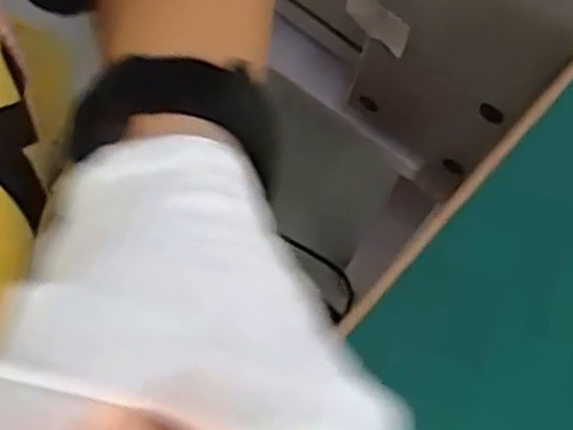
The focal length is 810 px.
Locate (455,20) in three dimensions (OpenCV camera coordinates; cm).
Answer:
(8.8, -10.3, 42.3)

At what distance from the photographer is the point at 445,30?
1.418 ft

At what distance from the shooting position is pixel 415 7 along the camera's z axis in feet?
1.429

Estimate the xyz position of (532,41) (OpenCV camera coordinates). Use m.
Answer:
(0.121, -0.087, 0.403)

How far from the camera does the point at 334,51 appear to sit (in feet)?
1.907

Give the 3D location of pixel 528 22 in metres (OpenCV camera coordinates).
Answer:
(0.118, -0.095, 0.397)

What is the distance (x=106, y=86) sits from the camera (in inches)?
8.96

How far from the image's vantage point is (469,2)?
16.32 inches

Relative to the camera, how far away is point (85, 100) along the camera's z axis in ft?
0.747

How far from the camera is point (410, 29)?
1.469ft

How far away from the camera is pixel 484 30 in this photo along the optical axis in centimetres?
41.5

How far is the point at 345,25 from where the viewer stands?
53.6 cm
